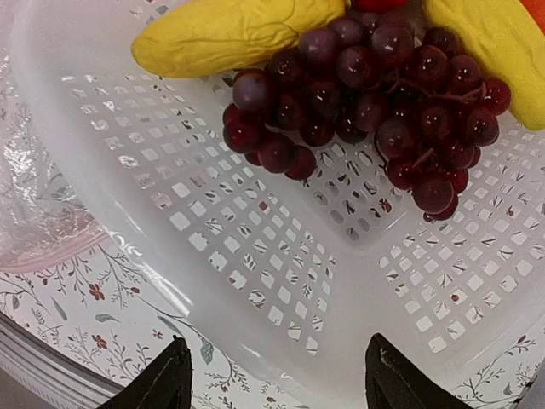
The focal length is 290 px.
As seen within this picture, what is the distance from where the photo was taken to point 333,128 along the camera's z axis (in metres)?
0.15

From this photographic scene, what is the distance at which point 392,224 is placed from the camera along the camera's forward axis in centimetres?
18.2

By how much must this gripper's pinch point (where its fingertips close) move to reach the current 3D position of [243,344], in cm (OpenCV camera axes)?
(-1.2, -0.4, -0.3)

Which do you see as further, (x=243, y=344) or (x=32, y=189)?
(x=32, y=189)

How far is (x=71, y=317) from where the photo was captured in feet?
0.77

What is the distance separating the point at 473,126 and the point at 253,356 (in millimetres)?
134

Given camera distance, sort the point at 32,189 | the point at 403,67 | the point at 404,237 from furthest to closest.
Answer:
the point at 32,189 → the point at 404,237 → the point at 403,67

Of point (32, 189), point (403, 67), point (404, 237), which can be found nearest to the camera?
point (403, 67)

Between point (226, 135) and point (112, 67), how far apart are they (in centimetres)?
7.3

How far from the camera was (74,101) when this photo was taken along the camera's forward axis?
0.309ft

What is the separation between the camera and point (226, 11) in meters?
0.12

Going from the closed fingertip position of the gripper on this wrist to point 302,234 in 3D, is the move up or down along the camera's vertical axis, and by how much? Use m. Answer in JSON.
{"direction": "up", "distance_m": 0.035}

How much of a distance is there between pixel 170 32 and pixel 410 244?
180mm

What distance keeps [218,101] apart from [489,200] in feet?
0.56

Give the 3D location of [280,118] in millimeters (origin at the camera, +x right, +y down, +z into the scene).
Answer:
(3, -41, 138)

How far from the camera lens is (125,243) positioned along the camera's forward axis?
9.0 cm

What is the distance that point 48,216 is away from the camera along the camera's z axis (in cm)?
21.5

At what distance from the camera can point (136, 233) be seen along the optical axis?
9.0 centimetres

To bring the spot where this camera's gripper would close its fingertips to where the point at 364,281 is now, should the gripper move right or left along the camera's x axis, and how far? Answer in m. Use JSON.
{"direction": "right", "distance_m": 0.051}

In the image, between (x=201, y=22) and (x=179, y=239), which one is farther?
(x=201, y=22)

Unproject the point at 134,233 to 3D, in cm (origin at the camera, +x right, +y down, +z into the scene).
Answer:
(-4.7, 1.0, 9.0)

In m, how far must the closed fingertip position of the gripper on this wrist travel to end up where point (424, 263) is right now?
0.10

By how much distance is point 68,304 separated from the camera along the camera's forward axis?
23.2 cm

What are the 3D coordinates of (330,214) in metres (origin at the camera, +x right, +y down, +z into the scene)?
(0.037, 0.007, 0.185)

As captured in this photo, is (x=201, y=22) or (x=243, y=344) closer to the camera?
(x=243, y=344)

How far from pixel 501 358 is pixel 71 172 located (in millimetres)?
359

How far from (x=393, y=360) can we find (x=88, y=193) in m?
0.11
